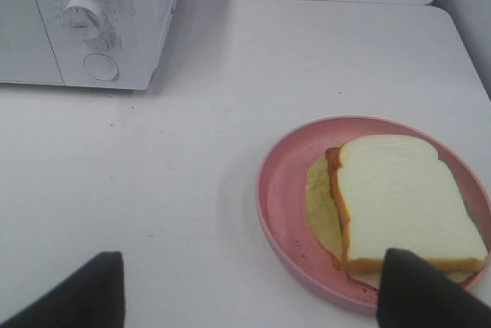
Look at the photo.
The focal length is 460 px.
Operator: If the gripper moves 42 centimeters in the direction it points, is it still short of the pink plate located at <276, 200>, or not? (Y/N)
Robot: N
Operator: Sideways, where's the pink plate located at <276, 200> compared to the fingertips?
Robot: Right 2.8 centimeters
